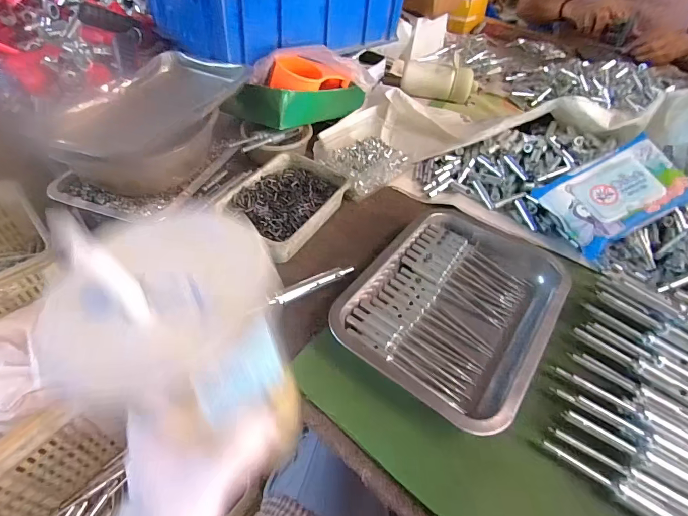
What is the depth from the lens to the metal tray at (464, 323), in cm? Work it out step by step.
Edge pixels: (340, 295), (514, 420)
Actual size across the view ≈ 23.7 cm
Size in the image = √((514 − 340)² + (420 − 295)²) = 214 px
Focal length ≈ 380 px
Distance = focal length × actual size ÷ size in the image = 380 × 23.7 ÷ 214 = 42.1 cm
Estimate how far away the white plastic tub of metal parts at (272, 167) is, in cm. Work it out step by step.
Edge pixels: (347, 180), (273, 260)
Actual size across the view ≈ 15.1 cm
Size in the image = √((347 − 273)² + (260 − 180)²) = 109 px
Distance = focal length × actual size ÷ size in the image = 380 × 15.1 ÷ 109 = 52.6 cm
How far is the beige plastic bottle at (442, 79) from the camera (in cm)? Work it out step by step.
Edge pixels: (401, 76), (473, 87)
Actual size across the view ≈ 14.6 cm
Size in the image = √((473 − 401)² + (87 − 76)²) = 73 px
Distance = focal length × actual size ÷ size in the image = 380 × 14.6 ÷ 73 = 76.0 cm
